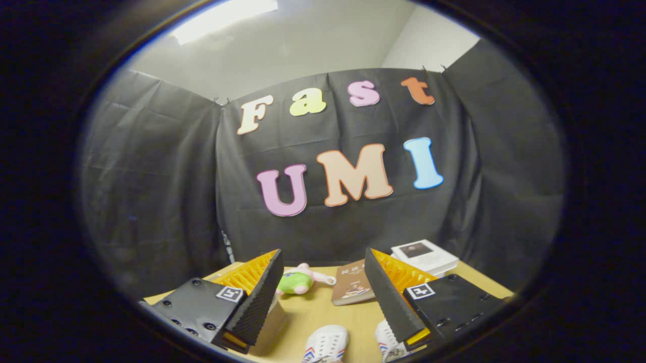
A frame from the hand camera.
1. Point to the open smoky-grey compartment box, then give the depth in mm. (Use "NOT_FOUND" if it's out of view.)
NOT_FOUND
2. Where in the image can you see a white box? (Use "NOT_FOUND" if it's out of view.)
(x=425, y=254)
